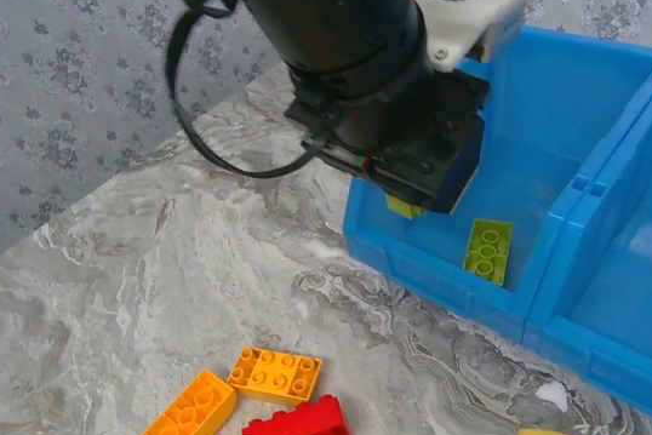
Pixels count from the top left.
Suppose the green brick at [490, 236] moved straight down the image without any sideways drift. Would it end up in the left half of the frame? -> no
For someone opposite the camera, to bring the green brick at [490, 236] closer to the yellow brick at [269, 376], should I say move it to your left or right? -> right
